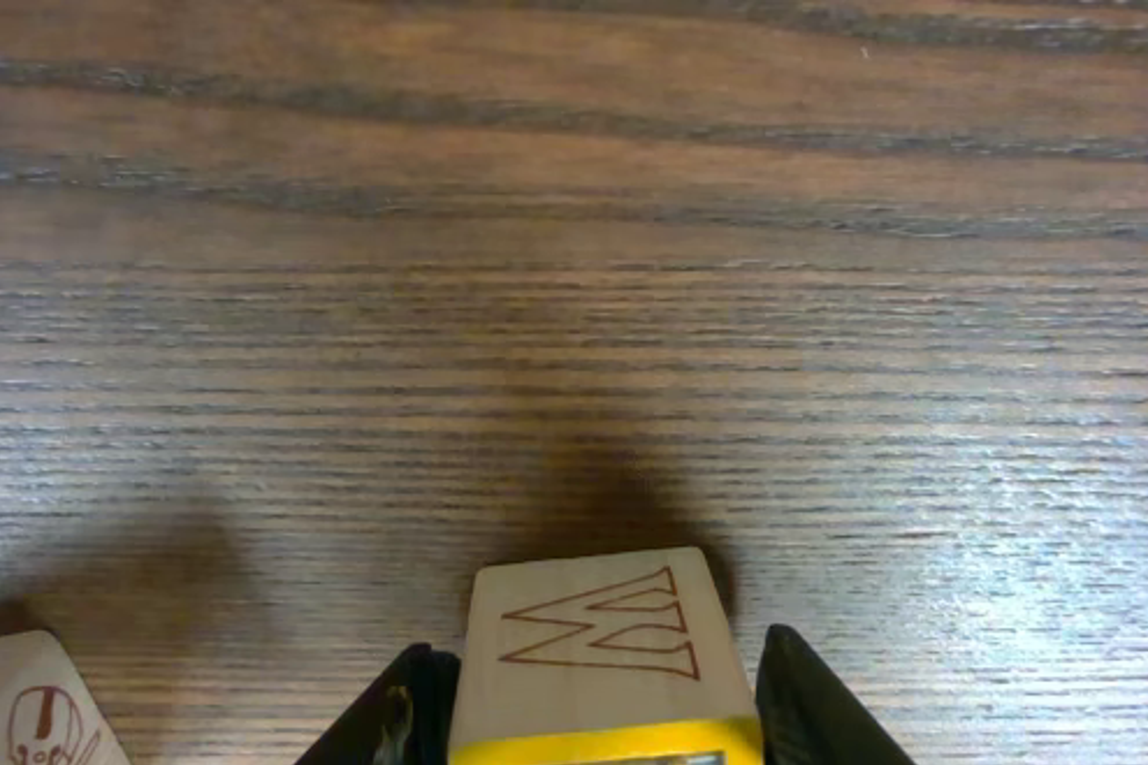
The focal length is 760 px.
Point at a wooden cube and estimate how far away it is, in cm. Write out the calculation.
Position in the image: (604, 726)
Endpoints: (458, 691), (750, 691)
Apparent size = 750 - 458 = 292 px
Actual size ~ 3.0 cm
Distance from the camera = focal length * actual size / apparent size = 760 * 3.0 / 292 = 7.8 cm
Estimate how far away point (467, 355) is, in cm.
8.9
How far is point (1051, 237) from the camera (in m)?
0.086
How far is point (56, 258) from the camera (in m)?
0.084
